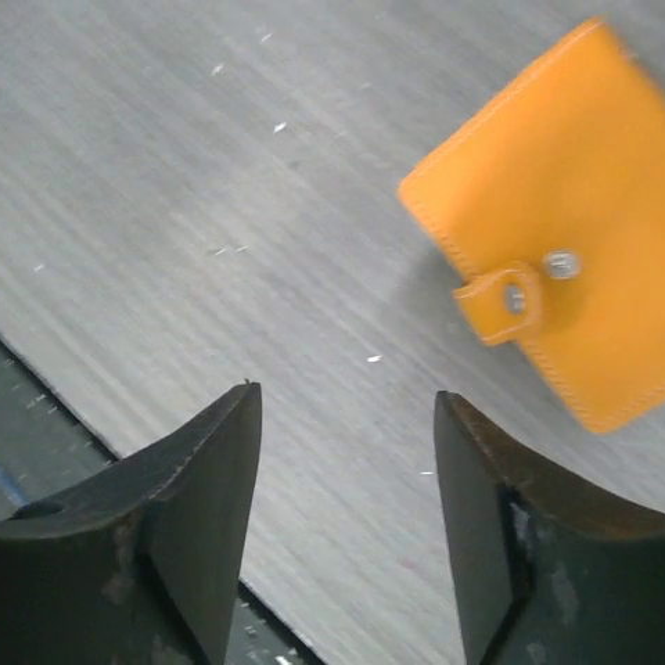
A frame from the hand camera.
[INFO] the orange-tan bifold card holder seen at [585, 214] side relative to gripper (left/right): right
